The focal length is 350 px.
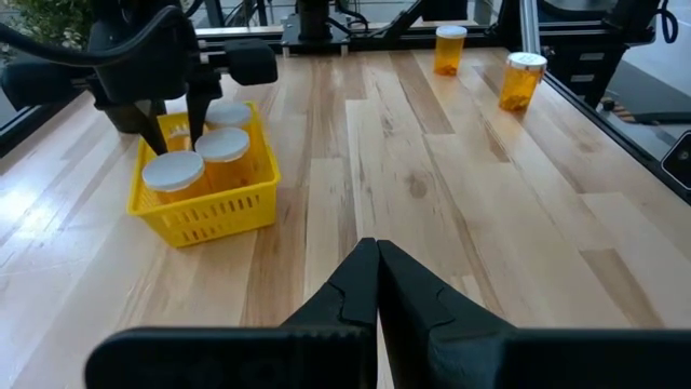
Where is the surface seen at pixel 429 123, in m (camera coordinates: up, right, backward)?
(0.095, 0.104, -0.448)

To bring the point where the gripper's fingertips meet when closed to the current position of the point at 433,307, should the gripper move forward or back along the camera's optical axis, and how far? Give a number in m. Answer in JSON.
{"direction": "back", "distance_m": 0.045}

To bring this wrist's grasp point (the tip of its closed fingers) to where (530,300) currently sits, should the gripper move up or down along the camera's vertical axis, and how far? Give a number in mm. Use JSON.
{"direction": "down", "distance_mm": 56}

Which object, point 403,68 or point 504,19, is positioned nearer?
point 403,68

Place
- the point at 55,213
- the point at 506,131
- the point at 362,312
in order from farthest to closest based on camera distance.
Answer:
the point at 506,131 > the point at 55,213 > the point at 362,312

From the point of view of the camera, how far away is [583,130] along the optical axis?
1.415 feet

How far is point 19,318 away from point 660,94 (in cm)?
339.6

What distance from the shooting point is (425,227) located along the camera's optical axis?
311 mm

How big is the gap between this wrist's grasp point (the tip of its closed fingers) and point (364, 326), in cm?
5.3

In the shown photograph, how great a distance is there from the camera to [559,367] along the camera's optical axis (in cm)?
3.6

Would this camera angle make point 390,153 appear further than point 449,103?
No

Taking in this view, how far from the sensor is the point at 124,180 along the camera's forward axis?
0.370m

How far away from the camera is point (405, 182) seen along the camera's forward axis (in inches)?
14.19

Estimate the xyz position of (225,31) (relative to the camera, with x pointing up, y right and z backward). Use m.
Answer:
(0.330, -0.245, -0.691)

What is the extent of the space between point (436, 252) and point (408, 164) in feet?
0.408

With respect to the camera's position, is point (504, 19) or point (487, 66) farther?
point (504, 19)

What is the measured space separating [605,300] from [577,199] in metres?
0.116

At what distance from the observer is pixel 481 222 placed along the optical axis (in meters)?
0.315

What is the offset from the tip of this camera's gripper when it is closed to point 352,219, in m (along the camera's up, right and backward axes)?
(-0.001, -0.006, -0.211)

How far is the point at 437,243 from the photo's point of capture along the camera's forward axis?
0.297 metres

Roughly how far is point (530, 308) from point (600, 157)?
24.0 cm

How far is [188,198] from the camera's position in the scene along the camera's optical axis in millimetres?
280

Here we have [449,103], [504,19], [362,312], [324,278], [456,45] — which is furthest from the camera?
[504,19]

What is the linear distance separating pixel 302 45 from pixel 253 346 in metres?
0.669

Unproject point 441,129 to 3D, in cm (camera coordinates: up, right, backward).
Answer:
(8.6, 11.6, -43.8)

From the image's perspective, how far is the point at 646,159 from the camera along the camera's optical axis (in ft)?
1.234

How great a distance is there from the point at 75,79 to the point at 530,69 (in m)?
0.470
